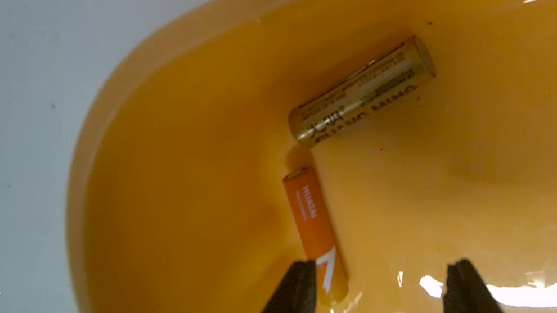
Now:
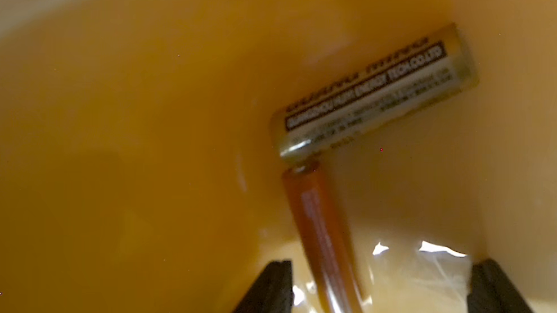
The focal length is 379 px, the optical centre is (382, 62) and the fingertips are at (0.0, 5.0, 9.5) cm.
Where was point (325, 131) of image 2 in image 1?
[324, 121]
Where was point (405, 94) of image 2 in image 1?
[381, 90]
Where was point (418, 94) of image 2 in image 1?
[390, 90]
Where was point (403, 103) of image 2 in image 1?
[379, 96]
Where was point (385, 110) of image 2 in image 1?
[366, 103]
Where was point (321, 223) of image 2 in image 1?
[312, 212]
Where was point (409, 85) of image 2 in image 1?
[384, 84]
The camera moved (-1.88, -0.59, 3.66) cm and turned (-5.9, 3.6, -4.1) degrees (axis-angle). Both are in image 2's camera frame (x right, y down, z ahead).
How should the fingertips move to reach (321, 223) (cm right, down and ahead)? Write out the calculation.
In image 1: (312, 212)
Lens distortion: small
Without the rotation = (312, 212) rotated by (5.9, -3.6, 4.1) degrees = (281, 164)
Parallax in y = 164 − 223 = -59 px
Pixels from centre = 164 − 62 = 102 px
Depth = (focal length × move down − pixels from centre × move ahead) / parallax = (379 × (-0.59) − 102 × 3.66) / (-59) = (-223.61 − 373.32) / (-59) = -596.93 / (-59) = 10.1 cm
Right of the camera ≈ -1.6 cm
Down from the camera ≈ 4.0 cm
Offset = (right, down, depth) − fingertips = (-1.6, 4.0, 10.1) − (0.0, 5.0, 9.5) = (-1.6, -1.0, 0.6) cm
Is that point where the fingertips would close? maybe
